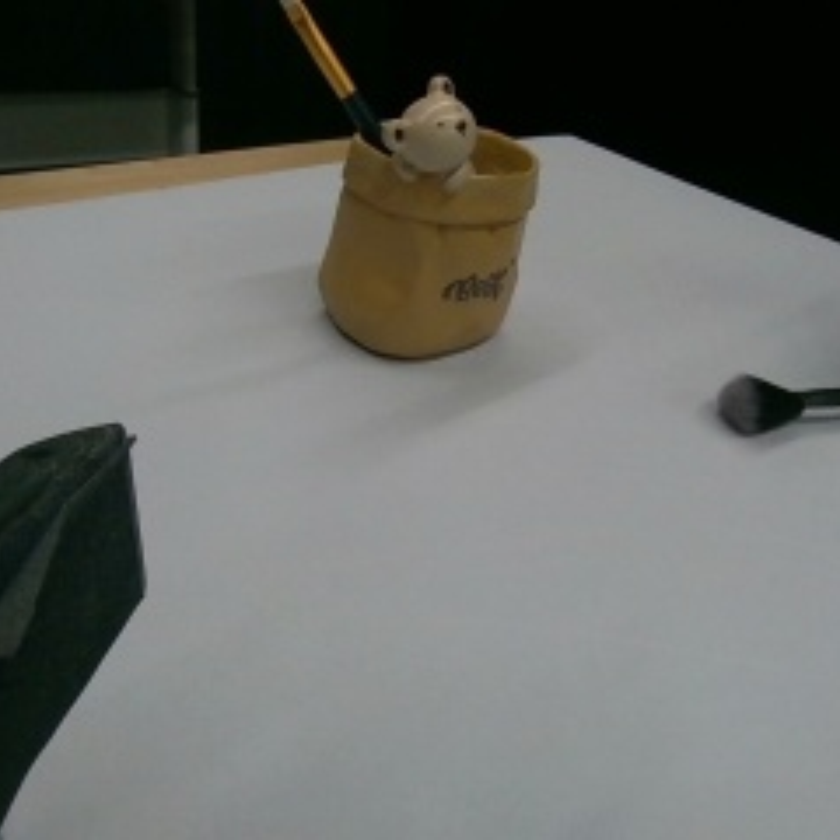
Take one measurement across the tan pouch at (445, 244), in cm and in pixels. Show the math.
Real size ≈ 7.5 cm
Endpoints: (334, 220), (515, 260)
Size in the image = √((515 − 334)² + (260 − 220)²) = 185 px
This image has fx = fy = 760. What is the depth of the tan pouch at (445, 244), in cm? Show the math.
Depth = focal length × real size ÷ size in the image = 760 × 7.5 ÷ 185 = 30.8 cm
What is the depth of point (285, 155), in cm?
56.6
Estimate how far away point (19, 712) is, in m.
0.07
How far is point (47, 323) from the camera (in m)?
0.30
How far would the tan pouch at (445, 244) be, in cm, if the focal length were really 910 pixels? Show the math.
Depth = focal length × real size ÷ size in the image = 910 × 7.5 ÷ 185 = 36.9 cm
